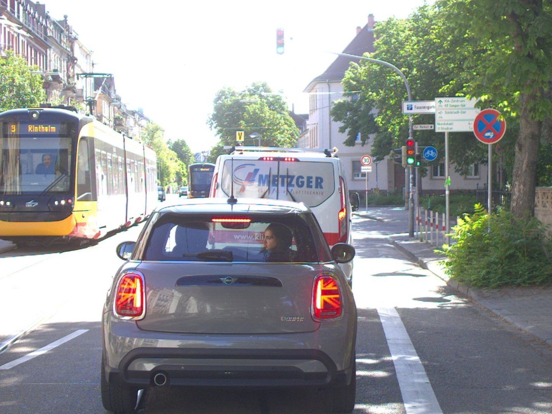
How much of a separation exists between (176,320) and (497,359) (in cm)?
493

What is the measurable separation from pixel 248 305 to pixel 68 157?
25.5 m

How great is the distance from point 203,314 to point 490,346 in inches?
224

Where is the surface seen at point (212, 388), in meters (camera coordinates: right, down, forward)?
(-0.40, 1.14, 8.30)

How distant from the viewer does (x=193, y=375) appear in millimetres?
8209

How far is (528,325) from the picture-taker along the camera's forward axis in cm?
1549

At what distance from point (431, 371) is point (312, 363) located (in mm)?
3290

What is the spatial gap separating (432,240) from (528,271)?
16.4 metres

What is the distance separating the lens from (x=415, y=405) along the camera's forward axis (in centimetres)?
939

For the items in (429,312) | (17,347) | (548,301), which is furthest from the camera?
(548,301)

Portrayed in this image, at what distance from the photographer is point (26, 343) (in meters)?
12.9

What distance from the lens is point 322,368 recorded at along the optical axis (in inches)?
325

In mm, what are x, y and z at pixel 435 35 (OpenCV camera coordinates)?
(7090, -7569, 58196)

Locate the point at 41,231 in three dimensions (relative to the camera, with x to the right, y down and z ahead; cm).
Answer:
(-559, 58, 3123)

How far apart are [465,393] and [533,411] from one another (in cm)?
79

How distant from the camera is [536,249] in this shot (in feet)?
66.1

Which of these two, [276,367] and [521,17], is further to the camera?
[521,17]

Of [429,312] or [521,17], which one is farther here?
[521,17]

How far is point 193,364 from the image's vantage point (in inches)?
324

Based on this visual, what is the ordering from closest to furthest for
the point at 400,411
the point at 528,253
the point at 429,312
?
the point at 400,411 → the point at 429,312 → the point at 528,253

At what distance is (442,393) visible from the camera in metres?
10.0

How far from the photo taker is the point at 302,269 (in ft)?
27.8
